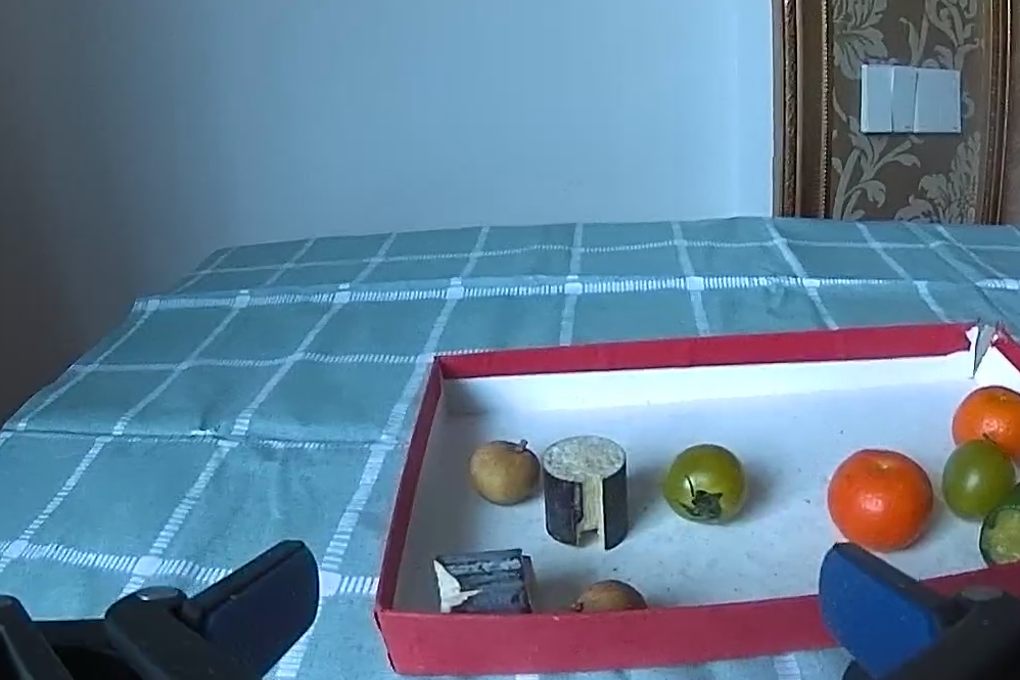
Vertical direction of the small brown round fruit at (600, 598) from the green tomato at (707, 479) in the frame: down
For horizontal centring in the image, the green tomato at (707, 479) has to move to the left.
